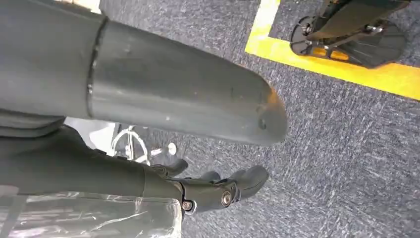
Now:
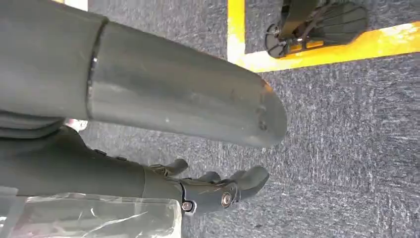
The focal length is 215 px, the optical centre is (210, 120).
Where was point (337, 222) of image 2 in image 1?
[289, 218]
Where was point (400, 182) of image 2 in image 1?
[354, 208]
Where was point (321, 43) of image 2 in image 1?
[346, 57]
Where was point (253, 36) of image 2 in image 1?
[283, 20]
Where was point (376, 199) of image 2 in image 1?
[328, 213]
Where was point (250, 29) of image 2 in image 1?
[283, 11]
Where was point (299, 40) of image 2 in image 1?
[325, 47]
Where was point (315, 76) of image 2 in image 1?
[326, 87]
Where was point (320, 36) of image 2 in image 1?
[348, 51]
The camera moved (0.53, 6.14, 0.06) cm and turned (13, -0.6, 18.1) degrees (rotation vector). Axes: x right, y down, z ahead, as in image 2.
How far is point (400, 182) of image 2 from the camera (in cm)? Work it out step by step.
In image 1: (354, 208)
Lens distortion: small
With the camera's turn undone = (354, 208) rotated by (-13, 0.6, -18.1) degrees = (403, 213)
Parallax in y = 213 − 182 = 31 px
Pixels from centre = 213 − 120 = 93 px
Depth = (focal length × move down − pixels from centre × move ahead) ÷ parallax = (215 × 6.14 − 93 × 0.06) ÷ 31 = (1320.1 − 5.58) ÷ 31 = 1314.52 ÷ 31 = 42.4 cm
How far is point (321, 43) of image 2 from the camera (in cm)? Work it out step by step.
In image 1: (346, 57)
Lens distortion: small
With the camera's turn undone = (346, 57) rotated by (-13, 0.6, -18.1) degrees = (323, 70)
Parallax in y = 70 − 43 = 27 px
Pixels from centre = 70 − 120 = -50 px
Depth = (focal length × move down − pixels from centre × move ahead) ÷ parallax = (215 × 6.14 − (-50) × 0.06) ÷ 27 = (1320.1 − (-3)) ÷ 27 = 1323.1 ÷ 27 = 49.0 cm
